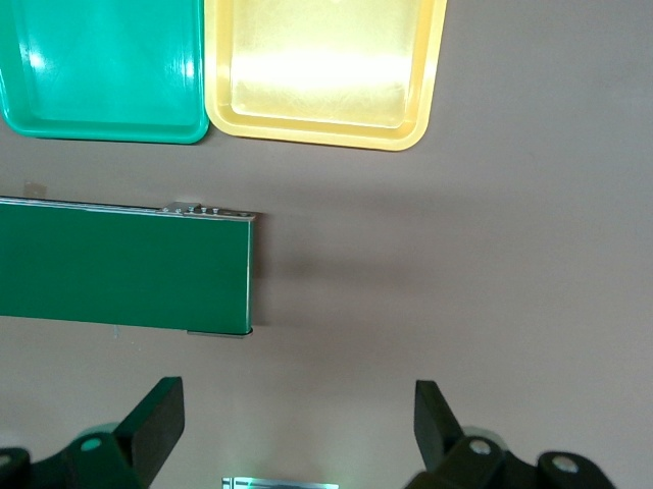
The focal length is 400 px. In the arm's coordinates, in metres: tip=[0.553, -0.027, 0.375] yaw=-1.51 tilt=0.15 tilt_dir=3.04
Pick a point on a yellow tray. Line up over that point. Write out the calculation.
Yellow tray: at (324, 71)
Going straight down, the gripper lands at: (324, 216)
Offset right in the image: about 0.003 m
Offset up in the image: about 0.179 m
Image right, in the arm's axes = (cos(yaw), sin(yaw)) = (cos(-1.51), sin(-1.51)) = (0.061, -0.998)
Image up, in the arm's axes = (-sin(yaw), cos(yaw)) = (0.998, 0.061)
Move = offset right * image right + offset up * image up = 0.003 * (0.061, -0.998) + 0.179 * (0.998, 0.061) = (0.179, 0.008) m
New position = tip + move = (0.553, -0.027) + (0.179, 0.008) = (0.732, -0.019) m
Length of the move = sqrt(0.179^2 + 0.008^2) = 0.179 m
Lined up before moving (within 0.02 m)? 0.179 >= 0.02, so no
